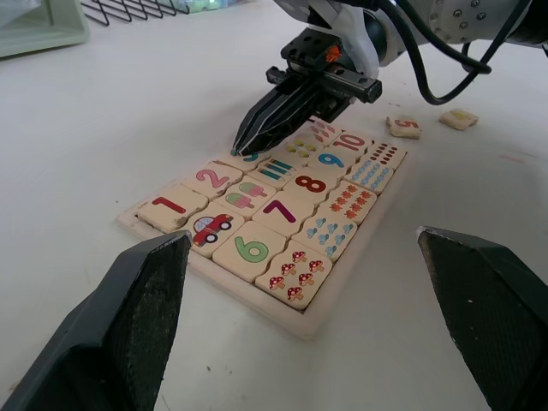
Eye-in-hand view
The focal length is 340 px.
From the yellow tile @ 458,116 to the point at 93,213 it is 337 mm.
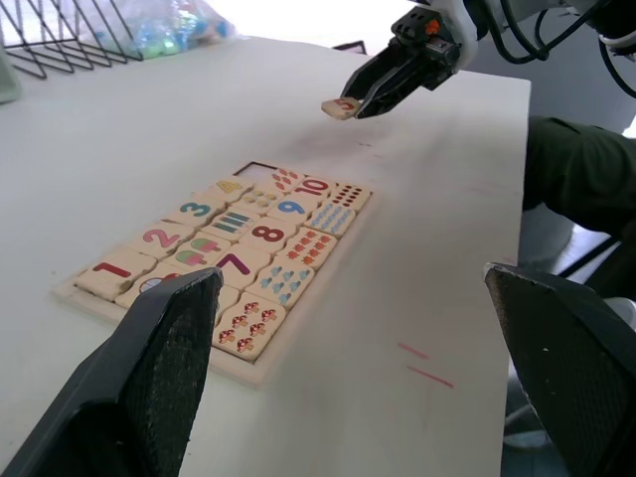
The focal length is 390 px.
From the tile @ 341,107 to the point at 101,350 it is 334 mm.
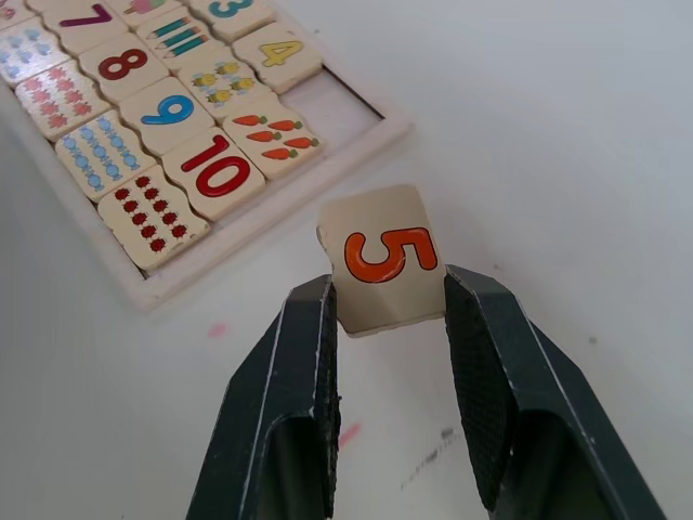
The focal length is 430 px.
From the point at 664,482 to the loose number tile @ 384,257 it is 110 mm.
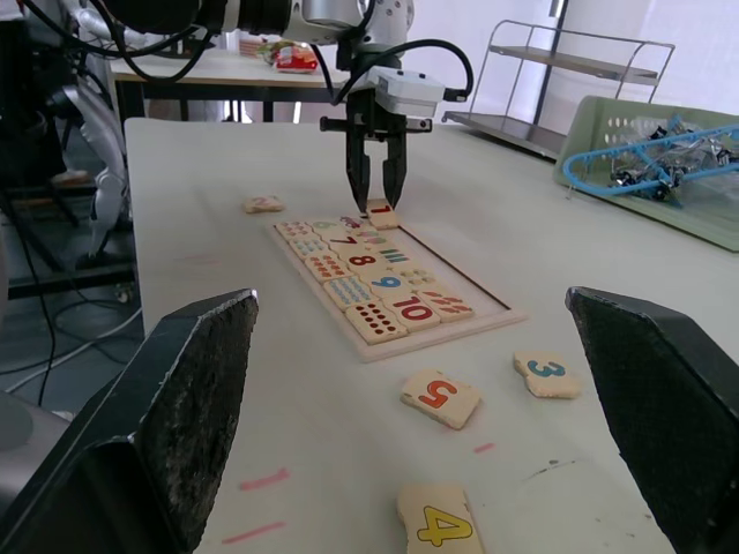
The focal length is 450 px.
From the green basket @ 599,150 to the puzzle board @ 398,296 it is 417 mm.
